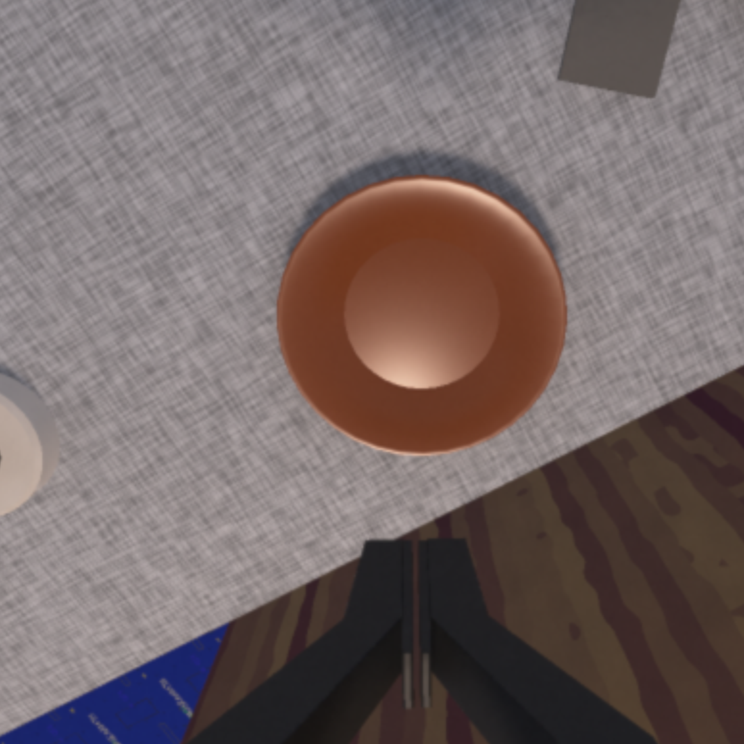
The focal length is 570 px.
Question: how far left or right do the fingers have to go to be in line with the tile
Answer: Right by 10.9 cm.

Question: how far to the plate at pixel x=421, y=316 from the fingertips
Answer: 21.9 cm.

Question: What left-right and up-down translation of the end effector aligns it with the spot at pixel x=335, y=212, leaving depth alone?
Answer: Left by 4.1 cm, up by 6.2 cm.

Question: Should the gripper go up or down in the onboard camera view so it's aimed squarely at the tile?
Answer: Up.

Question: Robot hand: nearer to the spot at pixel x=229, y=618 or to the spot at pixel x=454, y=8?
Answer: The spot at pixel x=454, y=8.

